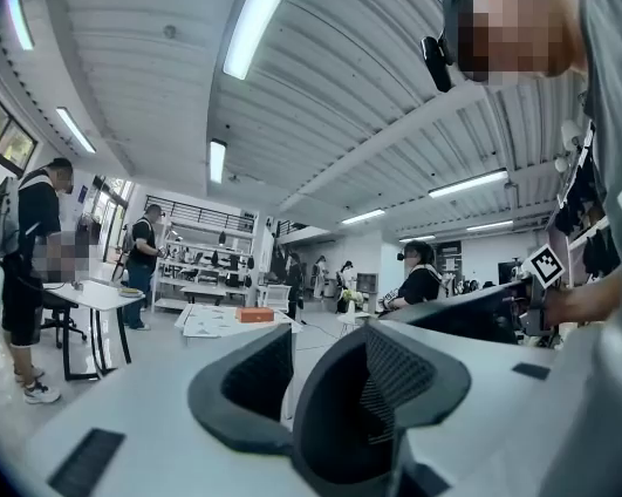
[request] Give me the depth of point column 275, row 161.
[reply] ~8.9 ft
[request] camera to point column 446, row 209 distance pls
[reply] ~11.5 ft
[request] What's the z-distance of point column 261, row 175 from the camera?
[reply] ~10.6 ft
[request] Give me the depth of point column 274, row 128.
[reply] ~6.5 ft
[request] Depth estimate for point column 369, row 140, please.
[reply] ~6.3 ft
